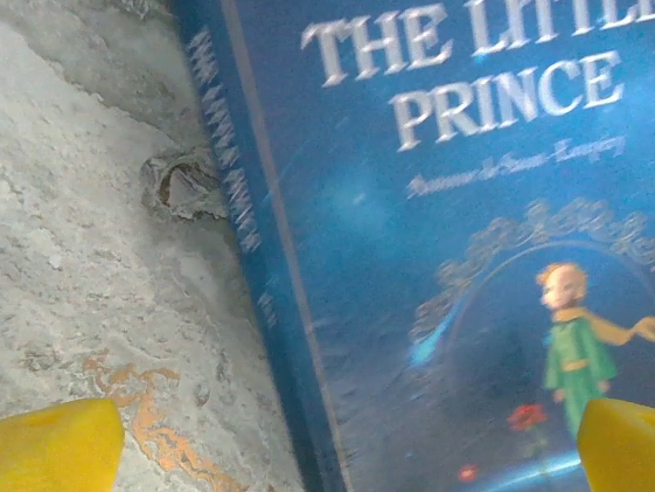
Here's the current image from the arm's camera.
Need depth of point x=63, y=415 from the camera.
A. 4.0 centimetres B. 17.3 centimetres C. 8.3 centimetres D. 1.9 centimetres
C
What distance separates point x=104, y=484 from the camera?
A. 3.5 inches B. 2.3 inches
A
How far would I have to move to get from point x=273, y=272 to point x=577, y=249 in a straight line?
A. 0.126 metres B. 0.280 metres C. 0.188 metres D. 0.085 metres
D
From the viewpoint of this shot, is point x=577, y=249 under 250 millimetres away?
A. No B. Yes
B
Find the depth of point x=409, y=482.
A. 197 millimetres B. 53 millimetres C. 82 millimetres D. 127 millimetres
D
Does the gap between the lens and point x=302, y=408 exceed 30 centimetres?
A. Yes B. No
B
